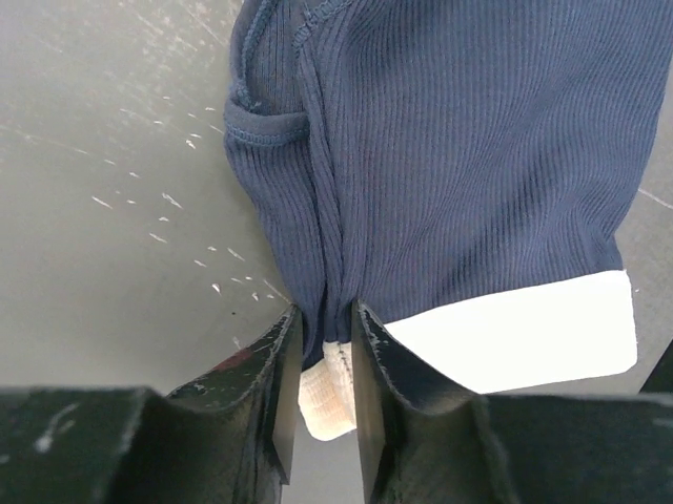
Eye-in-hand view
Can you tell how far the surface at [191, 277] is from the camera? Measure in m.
0.14
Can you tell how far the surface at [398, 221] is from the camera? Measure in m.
0.14
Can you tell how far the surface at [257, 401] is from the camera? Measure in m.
0.07
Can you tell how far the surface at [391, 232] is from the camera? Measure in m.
0.14
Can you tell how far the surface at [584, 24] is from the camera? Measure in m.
0.13
